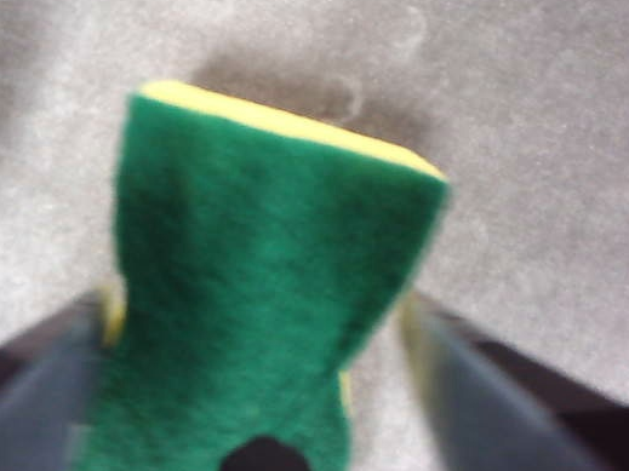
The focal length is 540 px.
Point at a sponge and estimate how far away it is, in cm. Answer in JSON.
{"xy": [274, 228], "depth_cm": 10.7}
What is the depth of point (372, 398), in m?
0.148
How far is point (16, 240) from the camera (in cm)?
14.9
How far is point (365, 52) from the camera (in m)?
0.139
